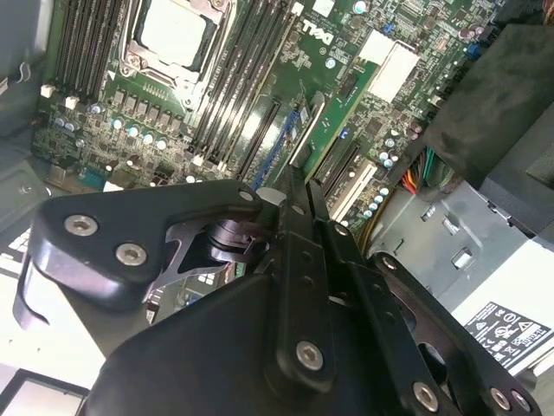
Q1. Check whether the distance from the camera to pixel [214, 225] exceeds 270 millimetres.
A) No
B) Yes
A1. A

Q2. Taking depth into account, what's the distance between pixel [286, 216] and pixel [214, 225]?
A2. 25 millimetres

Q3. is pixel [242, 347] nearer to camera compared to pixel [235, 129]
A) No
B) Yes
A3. B

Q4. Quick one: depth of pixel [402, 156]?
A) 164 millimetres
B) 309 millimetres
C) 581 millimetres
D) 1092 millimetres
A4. B

